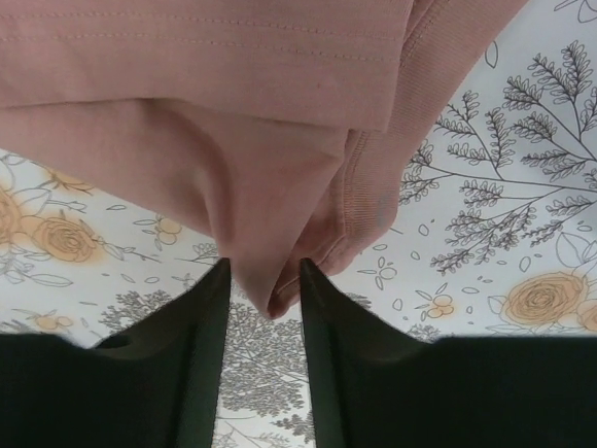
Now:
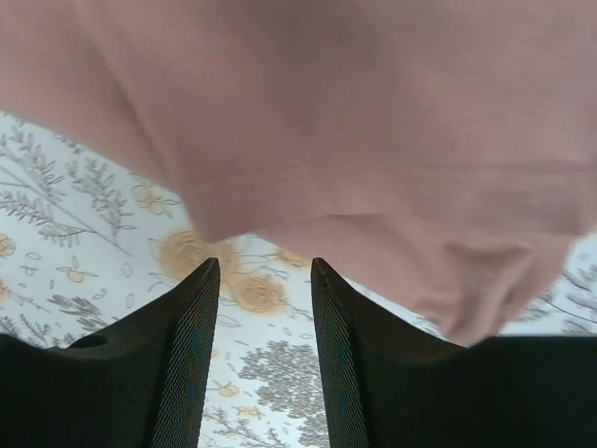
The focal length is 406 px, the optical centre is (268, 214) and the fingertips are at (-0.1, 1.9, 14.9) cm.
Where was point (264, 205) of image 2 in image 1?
out of view
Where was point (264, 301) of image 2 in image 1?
[77, 245]
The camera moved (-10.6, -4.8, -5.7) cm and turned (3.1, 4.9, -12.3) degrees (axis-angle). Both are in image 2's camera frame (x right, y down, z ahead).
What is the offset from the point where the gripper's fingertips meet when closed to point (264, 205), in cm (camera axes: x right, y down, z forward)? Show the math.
Same point in image 1: out of view, so can't triangulate
Depth by eye ≈ 16.6 cm
Right of the camera = (x − centre x) × depth / focal length = (264 − 268) × 16.6 / 406 = -0.2 cm
Down from the camera = (y − centre y) × depth / focal length = (205 − 214) × 16.6 / 406 = -0.4 cm
From the fingertips = (right, down, depth) − fingertips = (-0.2, -0.4, 16.6) − (-0.1, 1.9, 14.9) = (-0.1, -2.3, 1.7) cm
Is that point where the fingertips would close? no
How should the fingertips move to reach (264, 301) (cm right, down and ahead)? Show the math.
Same point in image 1: (77, 245)
Lens distortion: small
Without the rotation = (77, 245) rotated by (-3.1, -4.9, 12.3) degrees = (28, 222)
Shift in x = 28 − 264 = -236 px
Pixels from centre = 28 − 268 = -240 px
Depth = (focal length × move right − pixels from centre × move ahead) / shift = (406 × (-10.6) − (-240) × (-5.7)) / (-236) = (-4303.6 − 1368) / (-236) = -5671.6 / (-236) = 24.0 cm
Right of the camera = (x − centre x) × depth / focal length = (264 − 268) × 24.0 / 406 = -0.2 cm
Down from the camera = (y − centre y) × depth / focal length = (301 − 214) × 24.0 / 406 = 5.1 cm
From the fingertips = (right, down, depth) − fingertips = (-0.2, 5.1, 24.0) − (-0.1, 1.9, 14.9) = (-0.1, 3.2, 9.1) cm
Is that point where the fingertips would close? no
